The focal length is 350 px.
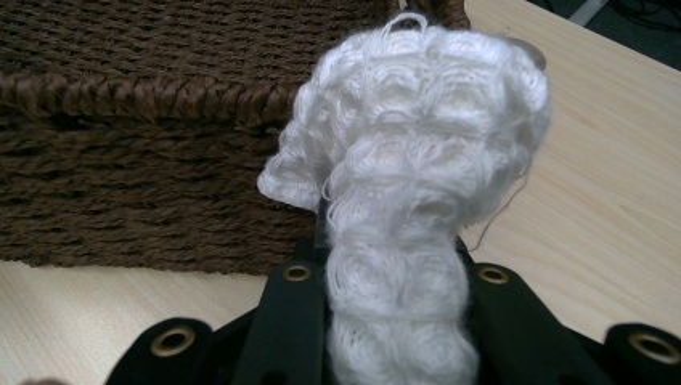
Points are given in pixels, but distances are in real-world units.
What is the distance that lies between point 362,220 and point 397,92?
0.03 metres

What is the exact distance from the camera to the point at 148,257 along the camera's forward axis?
16.6cm

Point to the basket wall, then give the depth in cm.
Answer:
(129, 161), 10.7 cm

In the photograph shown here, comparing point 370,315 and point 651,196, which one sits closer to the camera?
point 370,315

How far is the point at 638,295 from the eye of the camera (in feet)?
0.63

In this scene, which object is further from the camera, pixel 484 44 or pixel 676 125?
pixel 676 125

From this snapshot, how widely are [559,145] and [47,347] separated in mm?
323

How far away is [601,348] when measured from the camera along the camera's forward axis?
60 millimetres

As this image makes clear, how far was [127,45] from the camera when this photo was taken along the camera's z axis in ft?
0.87

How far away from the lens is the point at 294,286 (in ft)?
0.23

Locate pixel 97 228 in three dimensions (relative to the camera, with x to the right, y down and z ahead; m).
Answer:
(-0.101, 0.015, 0.144)

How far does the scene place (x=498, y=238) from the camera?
0.21 metres

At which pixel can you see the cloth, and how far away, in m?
(408,185), 0.066 m

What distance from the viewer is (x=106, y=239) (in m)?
0.15

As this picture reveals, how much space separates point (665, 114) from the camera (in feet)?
0.88

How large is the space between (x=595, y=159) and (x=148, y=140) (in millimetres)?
271

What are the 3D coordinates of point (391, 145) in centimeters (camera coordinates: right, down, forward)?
(1.0, -0.9, 6.8)

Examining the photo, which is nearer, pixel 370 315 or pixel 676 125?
pixel 370 315

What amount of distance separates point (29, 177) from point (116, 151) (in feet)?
0.12
